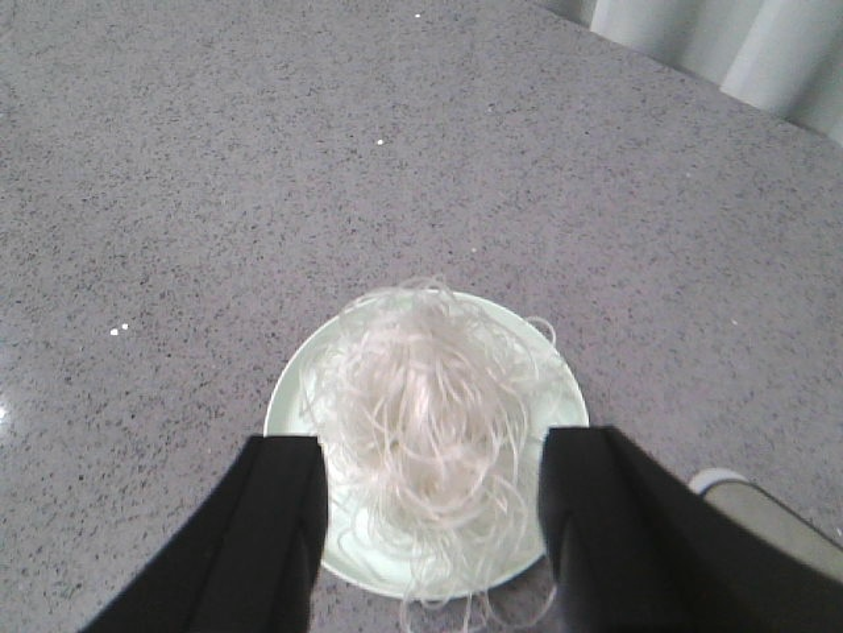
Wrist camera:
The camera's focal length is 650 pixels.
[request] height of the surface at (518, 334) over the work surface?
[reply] 1.7 centimetres
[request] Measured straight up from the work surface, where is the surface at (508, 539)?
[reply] 2.8 centimetres
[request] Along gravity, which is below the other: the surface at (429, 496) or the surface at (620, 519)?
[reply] the surface at (429, 496)
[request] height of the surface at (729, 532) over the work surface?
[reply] 28.6 centimetres
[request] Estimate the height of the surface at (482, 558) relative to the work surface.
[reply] 2.3 centimetres
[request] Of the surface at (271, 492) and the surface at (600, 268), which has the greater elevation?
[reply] the surface at (271, 492)
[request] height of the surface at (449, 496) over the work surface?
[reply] 6.9 centimetres
